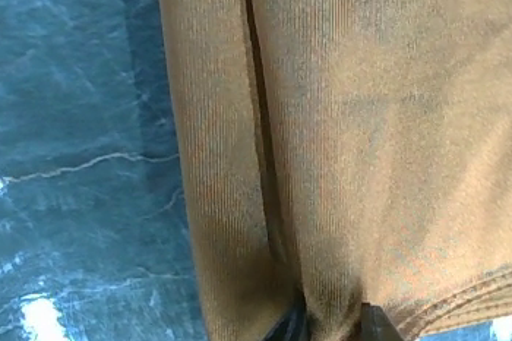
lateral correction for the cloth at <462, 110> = right
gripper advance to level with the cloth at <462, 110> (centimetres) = 3.6
